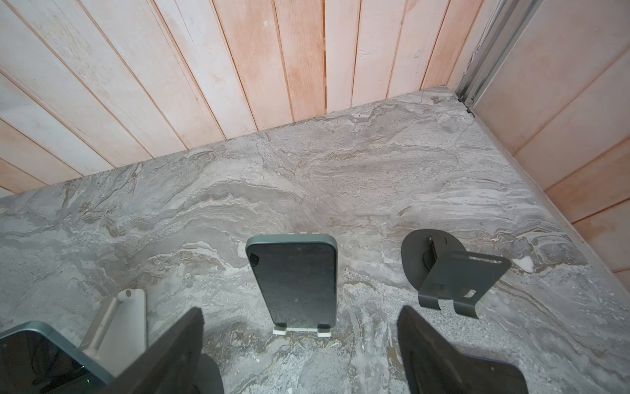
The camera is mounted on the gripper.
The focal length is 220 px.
<question>Is the phone at (x=292, y=260) within the 10cm mark from the gripper's fingertips when measured in a straight line? (yes/no)</question>
<answer>Yes.</answer>
<question>Gripper should close in on the white stand at (x=115, y=341). Down or up in the image?</question>
<answer>Down.</answer>
<question>On which side of the gripper's jaws does the white stand at (x=115, y=341) appear in the photo, left or right?</question>
<answer>Left.</answer>
<question>which direction in depth does the phone at (x=292, y=260) travel to get to the white stand at (x=115, y=341): farther from the camera or closer to it?</question>
<answer>Farther.</answer>
